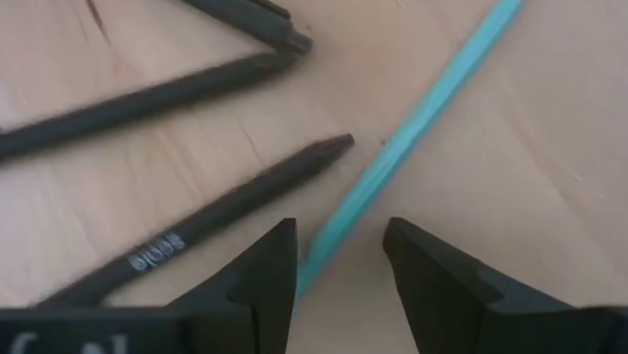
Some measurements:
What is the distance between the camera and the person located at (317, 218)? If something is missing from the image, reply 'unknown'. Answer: unknown
